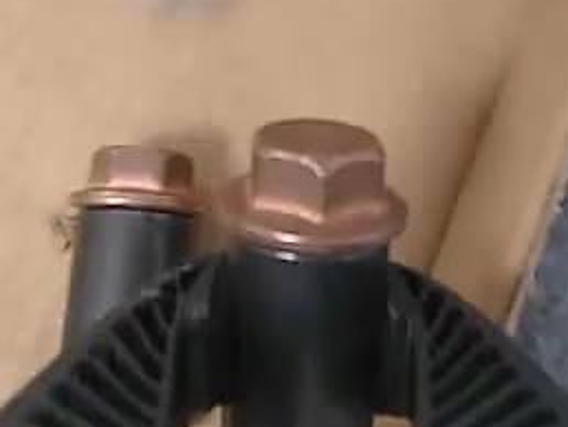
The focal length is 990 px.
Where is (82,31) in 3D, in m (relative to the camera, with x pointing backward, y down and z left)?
(-0.177, -0.032, 0.035)

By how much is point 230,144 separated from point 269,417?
0.065 m

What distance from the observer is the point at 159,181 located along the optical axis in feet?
0.514

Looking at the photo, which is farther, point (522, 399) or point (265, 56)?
point (265, 56)

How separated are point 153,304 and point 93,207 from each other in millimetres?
42

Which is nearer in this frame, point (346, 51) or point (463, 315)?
point (463, 315)

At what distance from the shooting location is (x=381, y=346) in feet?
0.394

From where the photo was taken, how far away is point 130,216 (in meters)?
0.154

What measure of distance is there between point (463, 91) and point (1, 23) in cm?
8.2

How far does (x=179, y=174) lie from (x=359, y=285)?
0.054m

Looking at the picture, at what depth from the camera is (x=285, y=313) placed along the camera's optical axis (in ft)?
0.376

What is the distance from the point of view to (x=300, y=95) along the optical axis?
174mm

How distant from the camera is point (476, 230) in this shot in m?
0.152

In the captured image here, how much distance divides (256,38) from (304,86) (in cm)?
1.3

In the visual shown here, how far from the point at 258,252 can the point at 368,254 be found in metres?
0.013

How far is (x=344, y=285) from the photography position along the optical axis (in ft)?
0.374

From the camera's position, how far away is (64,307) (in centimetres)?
16.8

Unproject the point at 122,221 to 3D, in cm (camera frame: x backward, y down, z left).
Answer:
(-15.4, 0.1, 2.4)

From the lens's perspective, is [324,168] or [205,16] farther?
[205,16]

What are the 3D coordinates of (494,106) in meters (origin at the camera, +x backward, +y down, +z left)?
(-0.172, -0.019, -0.037)

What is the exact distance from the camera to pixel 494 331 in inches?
4.41
